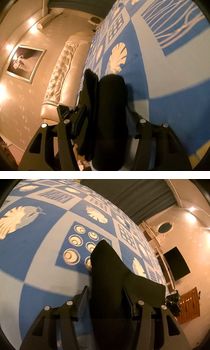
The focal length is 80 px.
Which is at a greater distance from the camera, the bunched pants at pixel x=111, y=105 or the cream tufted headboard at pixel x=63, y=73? The cream tufted headboard
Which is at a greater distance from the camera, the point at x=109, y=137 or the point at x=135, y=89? The point at x=135, y=89
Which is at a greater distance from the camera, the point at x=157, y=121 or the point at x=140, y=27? The point at x=140, y=27
